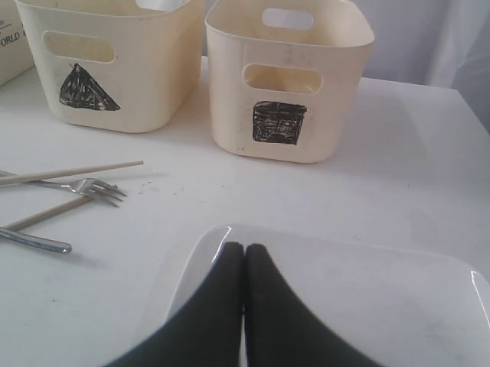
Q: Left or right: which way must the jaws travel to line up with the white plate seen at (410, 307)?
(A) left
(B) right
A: (B)
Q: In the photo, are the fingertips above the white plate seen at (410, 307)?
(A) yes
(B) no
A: (A)
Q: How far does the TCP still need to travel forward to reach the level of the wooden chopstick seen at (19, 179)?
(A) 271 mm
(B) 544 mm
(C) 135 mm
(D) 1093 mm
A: (A)
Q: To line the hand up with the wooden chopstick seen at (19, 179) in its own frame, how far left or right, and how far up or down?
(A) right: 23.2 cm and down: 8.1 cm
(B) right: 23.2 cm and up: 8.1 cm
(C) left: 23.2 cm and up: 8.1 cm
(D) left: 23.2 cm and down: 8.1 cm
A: (D)
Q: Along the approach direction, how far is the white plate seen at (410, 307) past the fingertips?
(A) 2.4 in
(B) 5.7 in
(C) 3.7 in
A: (B)
